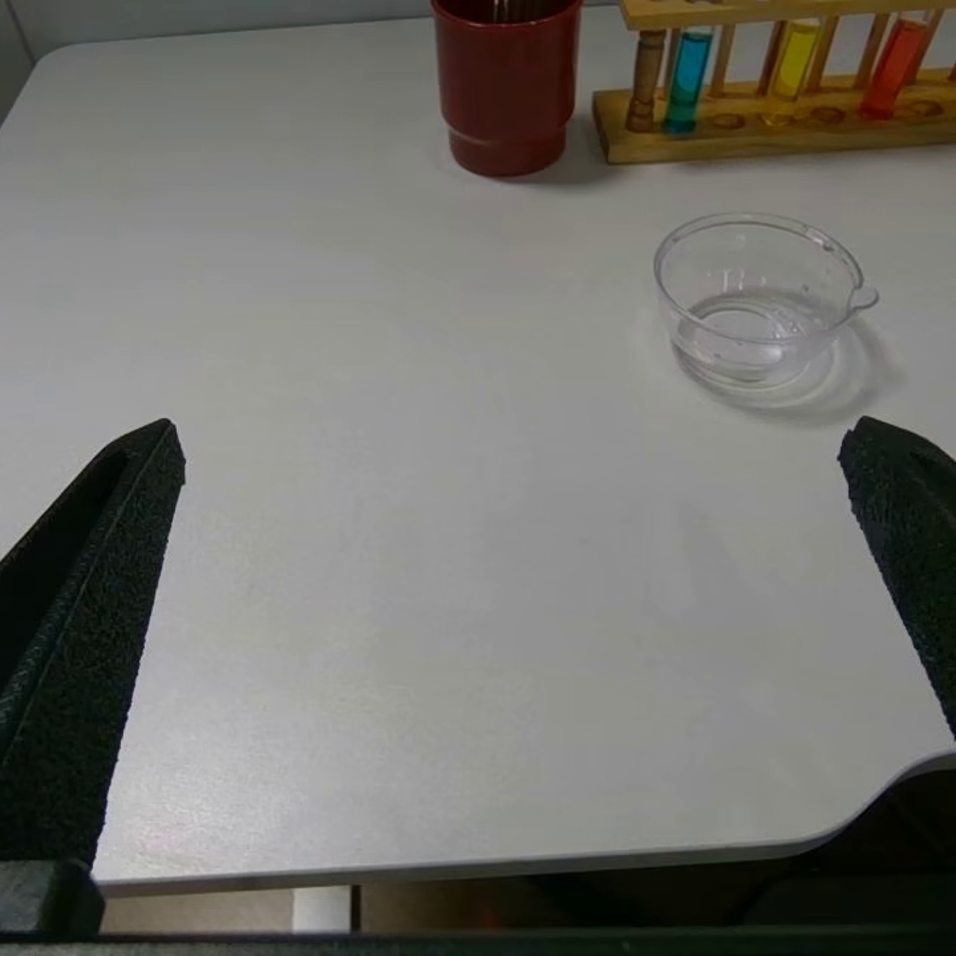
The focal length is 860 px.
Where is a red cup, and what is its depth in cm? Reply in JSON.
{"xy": [503, 61], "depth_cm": 44.1}
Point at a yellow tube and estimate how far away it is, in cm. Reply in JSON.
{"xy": [798, 71], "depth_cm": 48.3}
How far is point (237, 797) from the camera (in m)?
0.278
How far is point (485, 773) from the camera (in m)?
0.279
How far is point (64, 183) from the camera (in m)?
0.511
